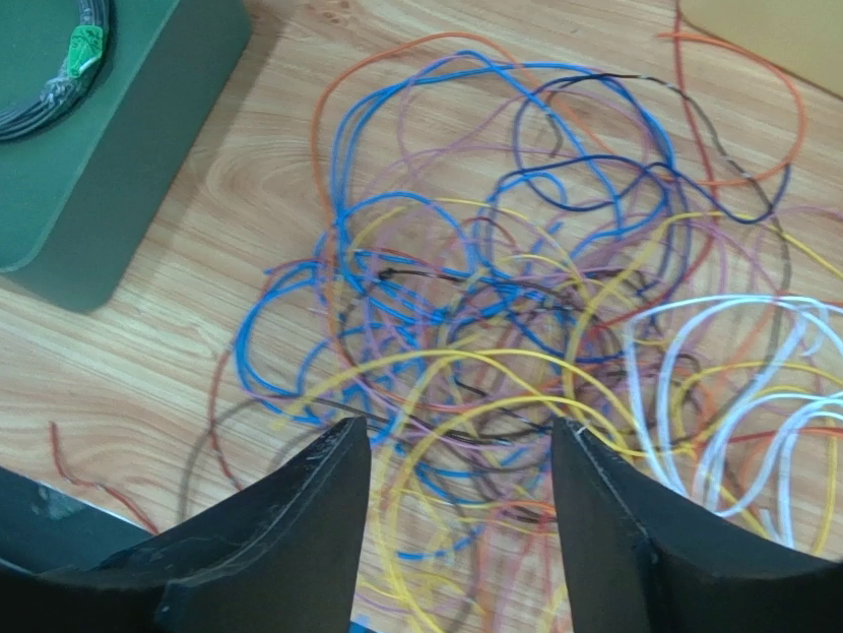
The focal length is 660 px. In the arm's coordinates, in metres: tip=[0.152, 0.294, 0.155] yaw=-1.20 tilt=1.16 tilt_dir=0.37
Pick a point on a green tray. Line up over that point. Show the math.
Green tray: pixel (29, 209)
Spot straight below the gripper: (459, 491)
Offset right in the image: about -0.208 m
Offset up in the image: about 0.133 m
Image right, in the arm's axes = (cos(yaw), sin(yaw)) = (cos(-1.20), sin(-1.20)) = (0.362, -0.932)
Image up, in the arm's axes = (-sin(yaw), cos(yaw)) = (0.932, 0.362)
Move = offset right * image right + offset up * image up = -0.208 * (0.362, -0.932) + 0.133 * (0.932, 0.362) = (0.049, 0.242) m
Target = tip + move = (0.152, 0.294) + (0.049, 0.242) = (0.201, 0.536) m
Length of the move = sqrt(0.049^2 + 0.242^2) = 0.247 m
Lined up to begin with (within 0.02 m)? 0.247 >= 0.02, so no
